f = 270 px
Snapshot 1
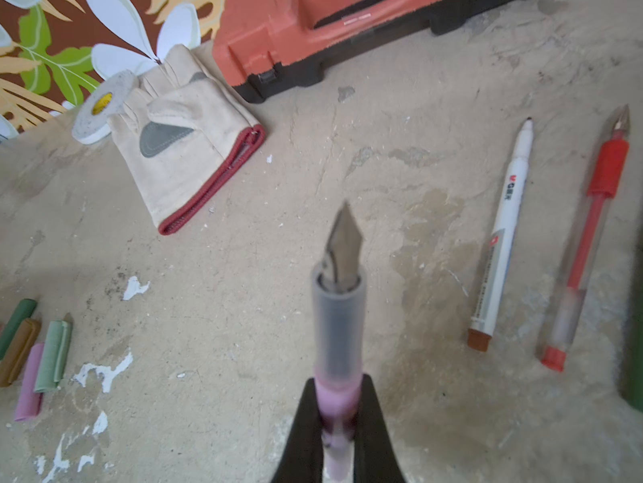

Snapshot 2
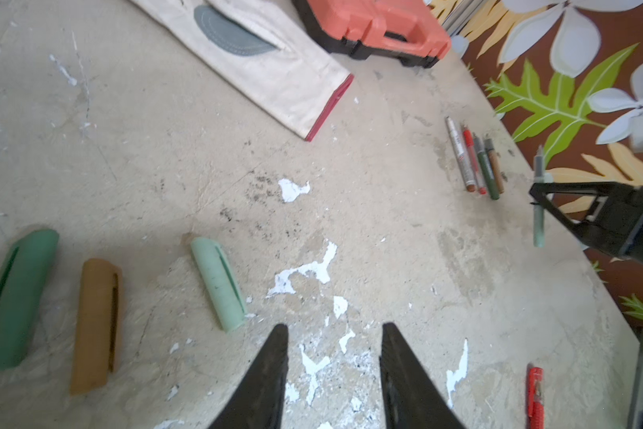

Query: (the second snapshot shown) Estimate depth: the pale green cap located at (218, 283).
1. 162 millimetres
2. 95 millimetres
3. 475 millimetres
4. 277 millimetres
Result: 1
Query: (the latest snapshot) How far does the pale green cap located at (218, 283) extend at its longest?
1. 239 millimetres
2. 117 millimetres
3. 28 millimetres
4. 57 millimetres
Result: 4
